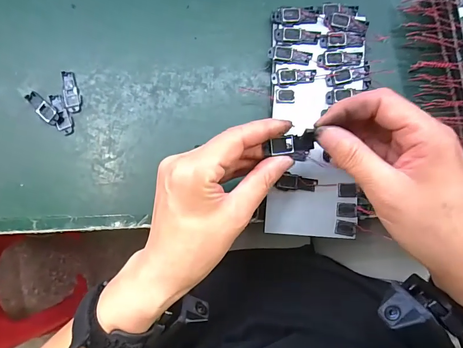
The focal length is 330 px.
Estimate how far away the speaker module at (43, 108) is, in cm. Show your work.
Edge pixels: (25, 95), (56, 123)
Real size ≈ 3.9 cm
Apparent size = √((56 − 25)² + (123 − 95)²) = 42 px
Distance from the camera = focal length × real size / apparent size = 330 × 3.9 / 42 = 30.6 cm
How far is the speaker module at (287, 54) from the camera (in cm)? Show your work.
Edge pixels: (268, 52), (311, 58)
Real size ≈ 4.0 cm
Apparent size = √((311 − 268)² + (58 − 52)²) = 43 px
Distance from the camera = focal length × real size / apparent size = 330 × 4.0 / 43 = 30.7 cm
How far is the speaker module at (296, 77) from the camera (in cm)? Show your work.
Edge pixels: (271, 76), (315, 76)
Real size ≈ 3.9 cm
Apparent size = 315 − 271 = 44 px
Distance from the camera = focal length × real size / apparent size = 330 × 3.9 / 44 = 29.2 cm
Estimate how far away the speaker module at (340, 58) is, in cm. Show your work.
Edge pixels: (316, 60), (363, 58)
Real size ≈ 4.3 cm
Apparent size = √((363 − 316)² + (60 − 58)²) = 47 px
Distance from the camera = focal length × real size / apparent size = 330 × 4.3 / 47 = 30.2 cm
